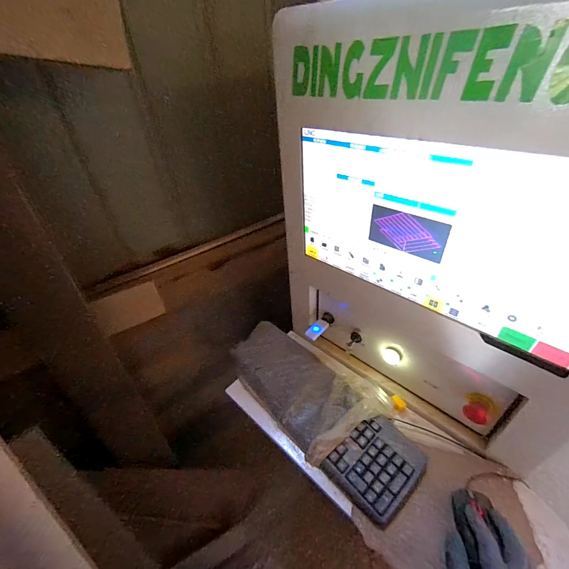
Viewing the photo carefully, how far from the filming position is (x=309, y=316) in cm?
73.7

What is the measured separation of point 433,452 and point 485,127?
1.796 ft

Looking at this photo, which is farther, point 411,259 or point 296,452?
point 296,452

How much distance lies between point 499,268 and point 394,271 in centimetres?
14.5

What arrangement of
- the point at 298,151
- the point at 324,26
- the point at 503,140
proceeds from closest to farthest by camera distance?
the point at 503,140
the point at 324,26
the point at 298,151

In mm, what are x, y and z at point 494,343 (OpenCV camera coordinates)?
(308, 86, 428)

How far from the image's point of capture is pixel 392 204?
42.7cm

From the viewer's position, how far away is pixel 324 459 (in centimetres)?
54.1

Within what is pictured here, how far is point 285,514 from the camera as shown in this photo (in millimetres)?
1281

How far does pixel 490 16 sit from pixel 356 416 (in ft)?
1.98

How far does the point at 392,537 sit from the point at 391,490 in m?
0.06

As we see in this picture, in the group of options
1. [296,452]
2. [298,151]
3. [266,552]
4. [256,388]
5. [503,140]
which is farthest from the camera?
[266,552]

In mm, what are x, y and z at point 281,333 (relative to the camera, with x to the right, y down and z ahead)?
(-9, 133, 798)

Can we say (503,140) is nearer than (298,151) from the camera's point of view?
Yes

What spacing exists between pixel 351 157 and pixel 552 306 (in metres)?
0.32

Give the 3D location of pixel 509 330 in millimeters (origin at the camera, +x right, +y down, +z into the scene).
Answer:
(312, 64, 403)

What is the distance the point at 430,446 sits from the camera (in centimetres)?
55.9

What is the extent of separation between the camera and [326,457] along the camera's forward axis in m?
0.54

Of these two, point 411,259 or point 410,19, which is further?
point 411,259

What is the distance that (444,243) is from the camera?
0.40 metres

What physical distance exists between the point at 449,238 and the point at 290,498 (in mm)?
1399

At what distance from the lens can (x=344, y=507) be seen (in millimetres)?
502

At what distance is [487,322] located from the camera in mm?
419
